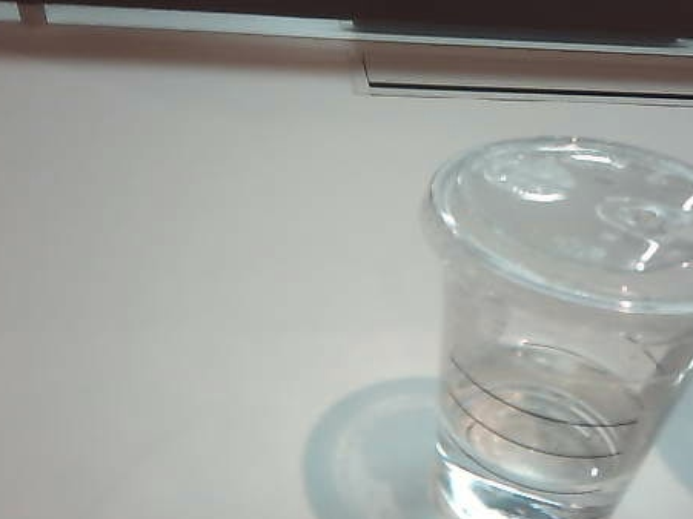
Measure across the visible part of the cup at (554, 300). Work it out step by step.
True span ≈ 12.1 cm
Endpoints: (439, 460), (659, 156)
Span in pixels = √((659 − 439)² + (460 − 156)²) = 375 px
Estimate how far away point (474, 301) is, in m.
0.183
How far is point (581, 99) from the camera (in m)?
0.635
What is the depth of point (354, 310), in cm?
35.6
